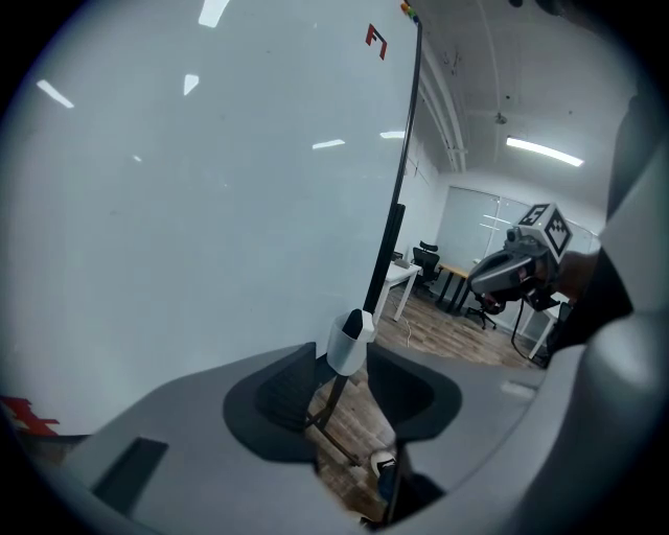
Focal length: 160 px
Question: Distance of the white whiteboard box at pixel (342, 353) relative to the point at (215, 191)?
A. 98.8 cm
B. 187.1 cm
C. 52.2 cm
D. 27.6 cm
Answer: D. 27.6 cm

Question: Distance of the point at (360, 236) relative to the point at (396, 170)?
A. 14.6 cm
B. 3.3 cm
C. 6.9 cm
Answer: A. 14.6 cm

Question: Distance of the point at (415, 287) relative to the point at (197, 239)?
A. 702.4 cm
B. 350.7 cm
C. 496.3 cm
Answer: B. 350.7 cm

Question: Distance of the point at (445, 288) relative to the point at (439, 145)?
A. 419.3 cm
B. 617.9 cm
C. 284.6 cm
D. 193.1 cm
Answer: C. 284.6 cm

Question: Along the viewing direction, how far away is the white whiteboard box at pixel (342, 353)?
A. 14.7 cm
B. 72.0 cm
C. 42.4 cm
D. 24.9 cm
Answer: D. 24.9 cm

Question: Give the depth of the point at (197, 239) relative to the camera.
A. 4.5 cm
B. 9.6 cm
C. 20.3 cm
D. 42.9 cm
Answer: B. 9.6 cm

